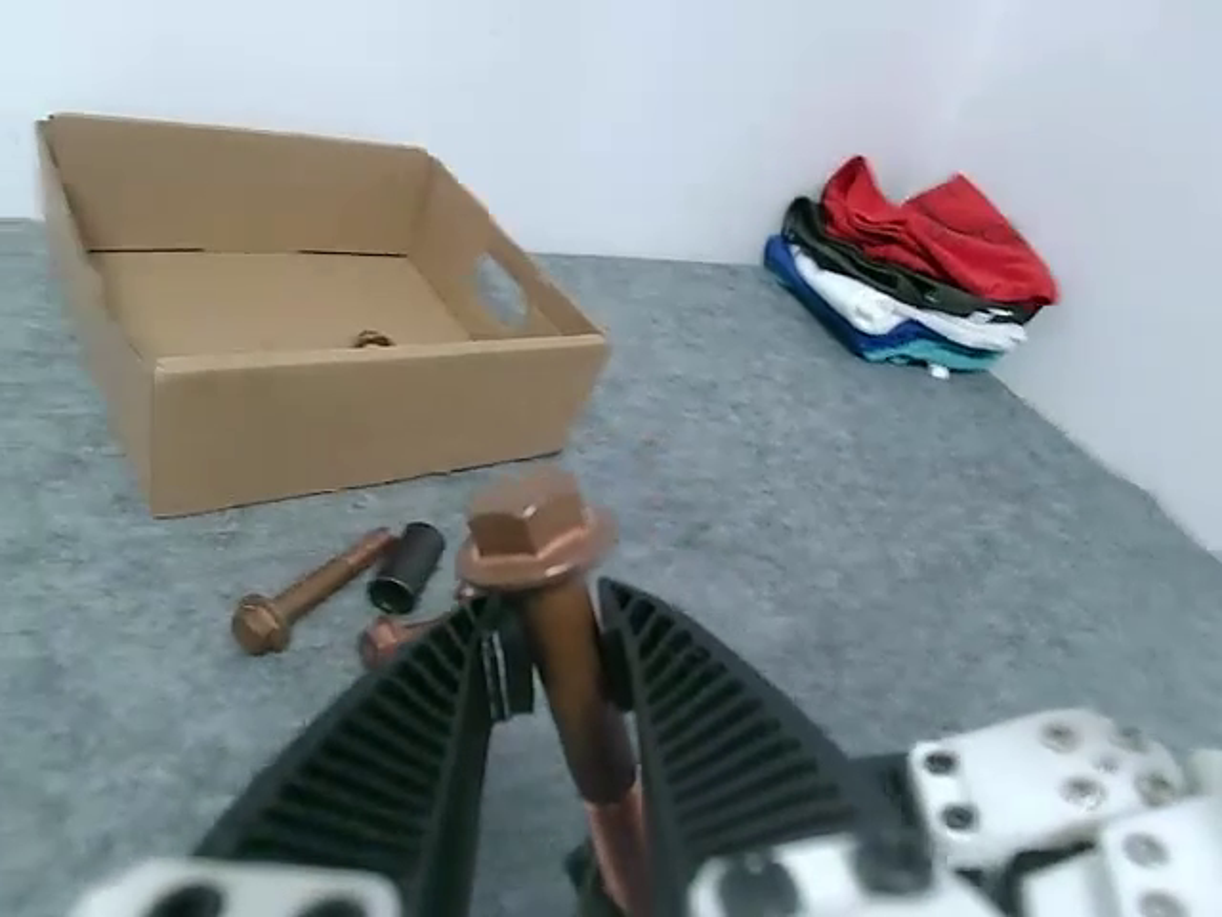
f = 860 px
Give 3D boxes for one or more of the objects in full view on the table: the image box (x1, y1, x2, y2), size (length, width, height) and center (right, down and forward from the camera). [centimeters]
1. black cylinder: [367, 522, 445, 615]; [3.1, 1.8, 1.5]; [-7.4, 4.0, 31.6] cm

